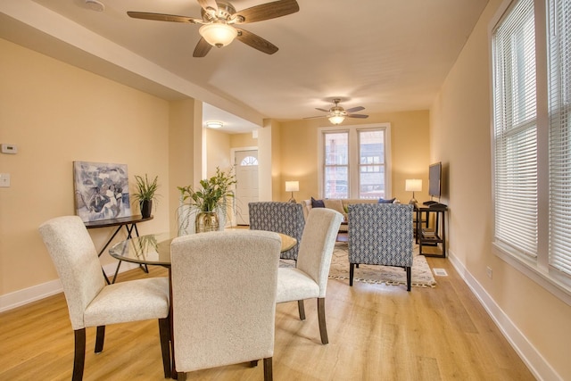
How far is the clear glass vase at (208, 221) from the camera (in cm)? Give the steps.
Opposite edges: (194, 222), (219, 222)
True span ≈ 18.3 cm
Span in pixels = 219 - 194 = 25 px
Focal length ≈ 300 px
Depth = focal length × true span / span in pixels = 300 × 18.3 / 25 = 219.6 cm
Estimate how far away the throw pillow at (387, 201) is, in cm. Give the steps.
Opposite edges: (377, 201), (395, 200)
True span ≈ 35.5 cm
Span in pixels = √((395 - 377)² + (201 - 200)²) = 18 px
Depth = focal length × true span / span in pixels = 300 × 35.5 / 18 = 591.7 cm
